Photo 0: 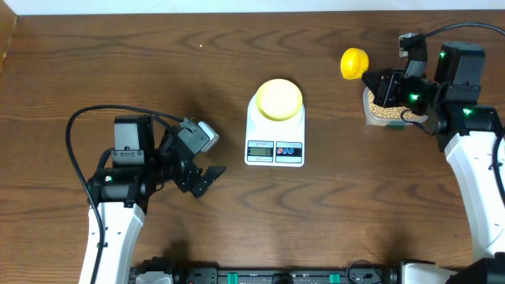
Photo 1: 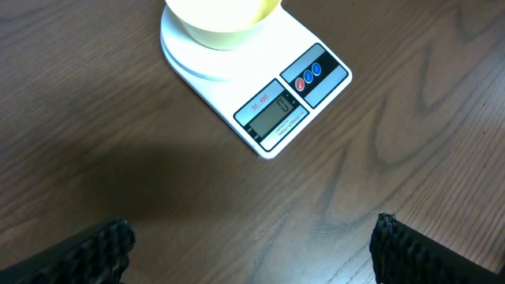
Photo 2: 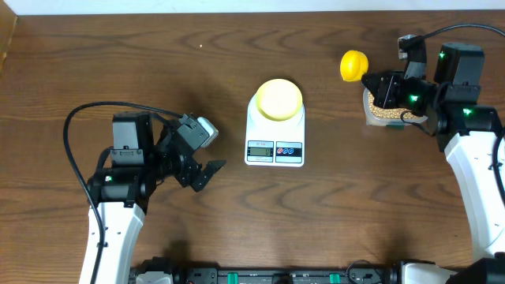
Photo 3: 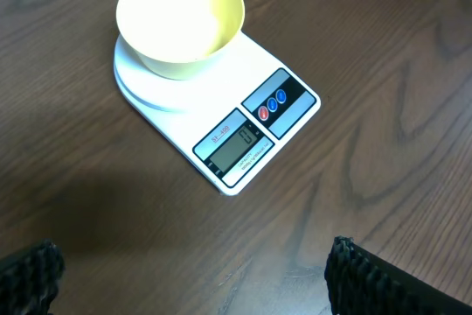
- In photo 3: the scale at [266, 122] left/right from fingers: Right 7.2 centimeters.
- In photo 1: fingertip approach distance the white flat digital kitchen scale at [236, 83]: 21.2 centimeters.
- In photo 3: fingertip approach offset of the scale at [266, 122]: 20.9 centimeters.
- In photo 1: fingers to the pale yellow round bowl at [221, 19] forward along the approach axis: 23.7 centimeters.
